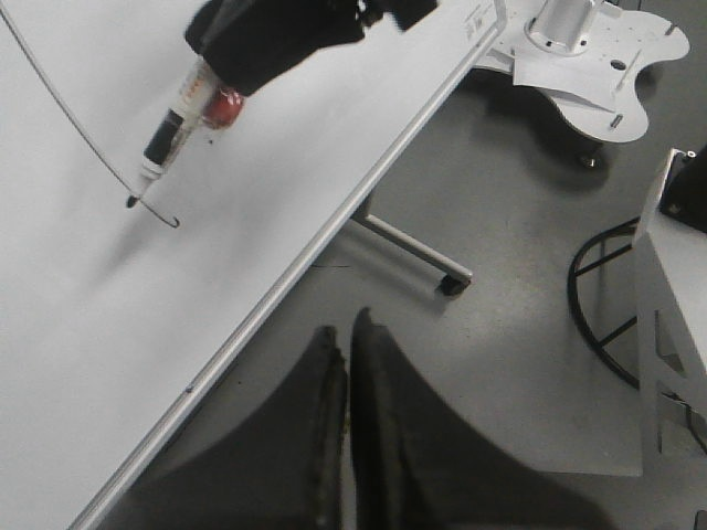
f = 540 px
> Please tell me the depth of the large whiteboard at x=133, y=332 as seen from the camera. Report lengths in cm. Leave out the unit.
36.4
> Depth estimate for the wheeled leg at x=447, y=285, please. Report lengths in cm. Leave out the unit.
136.6
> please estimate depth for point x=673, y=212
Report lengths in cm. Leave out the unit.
46.3
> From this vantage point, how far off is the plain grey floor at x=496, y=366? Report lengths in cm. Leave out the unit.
128.3
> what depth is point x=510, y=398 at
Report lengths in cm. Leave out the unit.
124.1
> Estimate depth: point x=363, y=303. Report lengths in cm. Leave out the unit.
132.4
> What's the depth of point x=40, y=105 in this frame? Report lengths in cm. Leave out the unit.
30.0
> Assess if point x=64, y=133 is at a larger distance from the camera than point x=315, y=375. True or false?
True.
